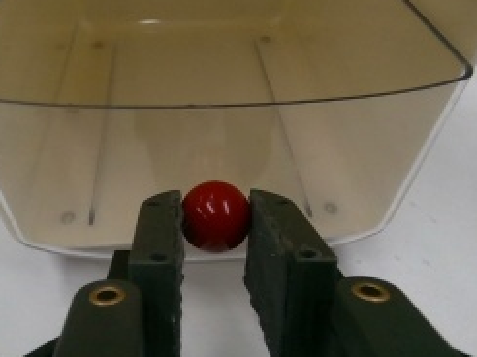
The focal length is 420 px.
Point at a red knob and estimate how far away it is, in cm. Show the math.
Pixel: (216, 216)
Endpoints: (217, 181), (217, 251)
Size in pixels = 251 - 181 = 70 px
True size: about 1.7 cm
Distance = focal length * true size / size in pixels = 420 * 1.7 / 70 = 10.2 cm
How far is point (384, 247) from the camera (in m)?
0.16
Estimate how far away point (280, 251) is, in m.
0.08
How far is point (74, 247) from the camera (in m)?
0.15
